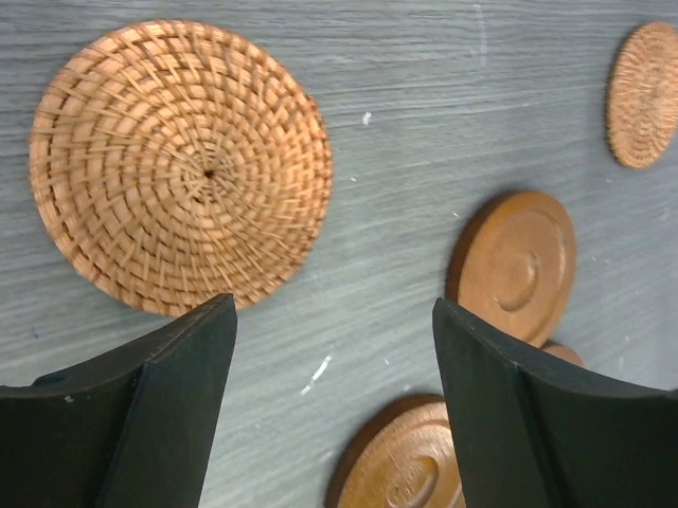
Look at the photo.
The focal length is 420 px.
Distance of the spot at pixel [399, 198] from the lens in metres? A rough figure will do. 0.21
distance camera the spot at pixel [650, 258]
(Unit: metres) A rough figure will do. 0.36
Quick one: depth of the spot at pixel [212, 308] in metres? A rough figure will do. 0.12
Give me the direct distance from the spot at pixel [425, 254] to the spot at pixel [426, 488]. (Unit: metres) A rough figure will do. 0.14
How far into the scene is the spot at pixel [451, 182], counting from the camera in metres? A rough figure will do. 0.22
